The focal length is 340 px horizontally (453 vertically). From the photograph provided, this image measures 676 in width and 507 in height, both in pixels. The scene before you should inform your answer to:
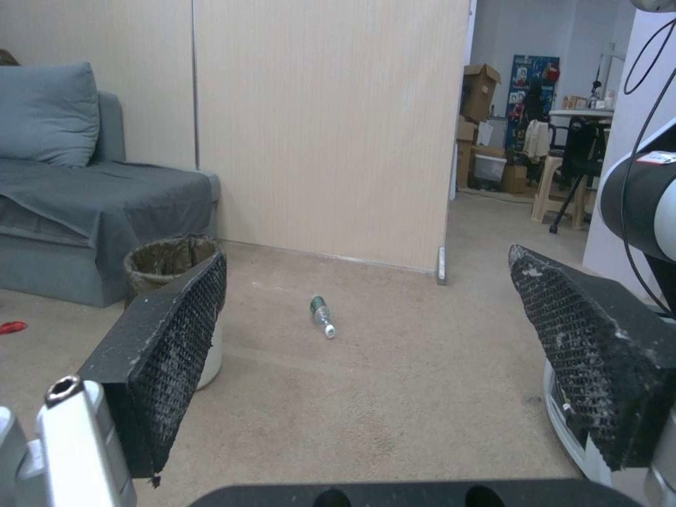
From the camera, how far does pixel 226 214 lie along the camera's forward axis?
1747 millimetres

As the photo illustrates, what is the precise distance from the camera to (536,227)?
2.556 m

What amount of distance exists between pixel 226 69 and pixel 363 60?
63.7cm

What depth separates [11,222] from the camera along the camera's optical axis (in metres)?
1.094

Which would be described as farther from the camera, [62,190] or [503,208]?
[503,208]

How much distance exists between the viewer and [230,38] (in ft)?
5.010

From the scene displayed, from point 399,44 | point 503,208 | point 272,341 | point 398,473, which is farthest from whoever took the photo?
point 503,208

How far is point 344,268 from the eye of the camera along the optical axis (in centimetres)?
154.8

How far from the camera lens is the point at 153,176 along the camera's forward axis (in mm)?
1457

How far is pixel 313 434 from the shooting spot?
0.744 m

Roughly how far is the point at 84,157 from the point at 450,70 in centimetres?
161.9

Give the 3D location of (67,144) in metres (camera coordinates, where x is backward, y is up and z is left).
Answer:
(-1.496, 0.369, 1.205)

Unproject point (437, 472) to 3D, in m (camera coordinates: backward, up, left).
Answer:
(-0.696, -0.333, -0.200)

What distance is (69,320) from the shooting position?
106.0 centimetres

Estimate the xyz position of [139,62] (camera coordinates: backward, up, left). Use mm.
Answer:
(-1647, 704, 972)

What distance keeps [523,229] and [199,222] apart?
7.071ft

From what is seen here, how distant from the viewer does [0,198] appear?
107.4 centimetres

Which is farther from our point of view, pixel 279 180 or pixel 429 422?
pixel 279 180

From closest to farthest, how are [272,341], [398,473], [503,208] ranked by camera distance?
1. [398,473]
2. [272,341]
3. [503,208]

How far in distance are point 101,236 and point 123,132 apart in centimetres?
89.2

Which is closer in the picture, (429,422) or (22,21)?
(429,422)

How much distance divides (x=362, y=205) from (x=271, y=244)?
1.593 ft

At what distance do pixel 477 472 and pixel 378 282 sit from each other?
79.2 centimetres
